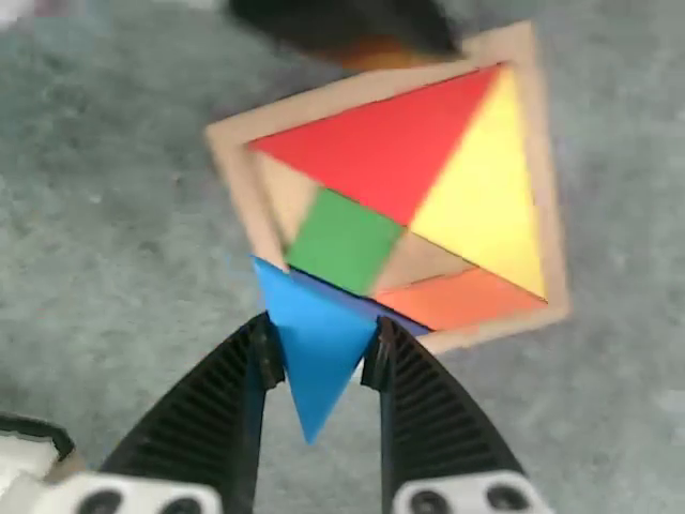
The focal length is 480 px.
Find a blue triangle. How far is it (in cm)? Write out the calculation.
Position in the image: (316, 354)
Edges: (282, 350), (376, 322)
Span in pixels = sqrt((376 - 282)^2 + (350 - 322)^2) = 98 px
True span: about 2.4 cm
Distance from the camera = focal length * true span / span in pixels = 480 * 2.4 / 98 = 11.8 cm
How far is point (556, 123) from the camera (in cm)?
20.0
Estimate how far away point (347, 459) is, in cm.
26.1
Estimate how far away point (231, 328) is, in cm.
22.4
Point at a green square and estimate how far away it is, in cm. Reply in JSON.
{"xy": [343, 241], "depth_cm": 20.4}
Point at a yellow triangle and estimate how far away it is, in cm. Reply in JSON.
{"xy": [487, 205], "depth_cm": 20.2}
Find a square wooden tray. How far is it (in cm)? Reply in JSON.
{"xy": [227, 161], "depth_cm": 19.0}
